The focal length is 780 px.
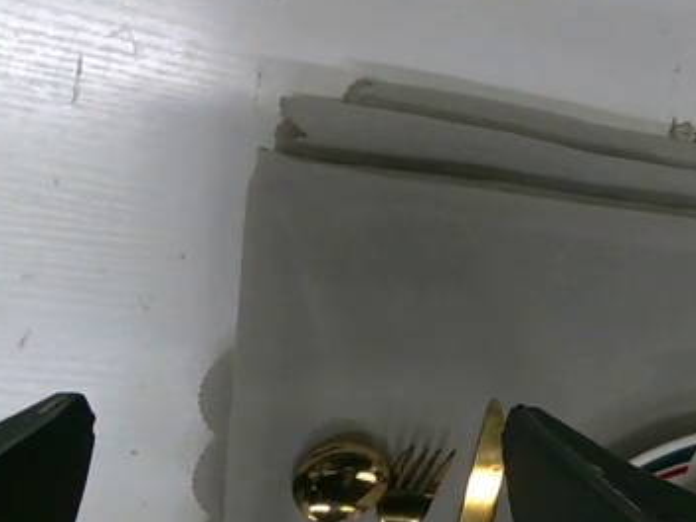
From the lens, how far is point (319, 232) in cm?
28.5

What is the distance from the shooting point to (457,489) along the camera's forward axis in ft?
1.093

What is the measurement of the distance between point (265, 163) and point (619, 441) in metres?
0.194

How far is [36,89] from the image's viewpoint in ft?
0.906

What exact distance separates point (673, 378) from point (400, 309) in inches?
4.90

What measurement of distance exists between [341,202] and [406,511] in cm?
13.9

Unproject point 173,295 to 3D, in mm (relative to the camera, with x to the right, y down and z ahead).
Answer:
(-68, 14, 300)

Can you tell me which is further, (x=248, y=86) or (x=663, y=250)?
(x=663, y=250)

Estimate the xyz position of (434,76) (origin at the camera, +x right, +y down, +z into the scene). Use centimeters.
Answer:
(3.1, -6.7, 29.2)

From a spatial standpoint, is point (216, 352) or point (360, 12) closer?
point (360, 12)

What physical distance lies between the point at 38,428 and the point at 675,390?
0.284 metres

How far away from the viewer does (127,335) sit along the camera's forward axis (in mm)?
302

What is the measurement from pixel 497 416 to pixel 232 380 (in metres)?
0.112

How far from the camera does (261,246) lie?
282 millimetres

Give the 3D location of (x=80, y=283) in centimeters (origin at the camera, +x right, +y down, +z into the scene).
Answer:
(-10.3, 0.9, 29.5)

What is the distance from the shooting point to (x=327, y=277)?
0.958ft

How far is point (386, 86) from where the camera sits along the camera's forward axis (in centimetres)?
29.0

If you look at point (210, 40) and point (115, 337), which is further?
point (115, 337)

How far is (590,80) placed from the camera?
0.300 m

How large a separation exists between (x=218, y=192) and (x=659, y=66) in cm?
17.2

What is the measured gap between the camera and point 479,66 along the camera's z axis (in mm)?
293
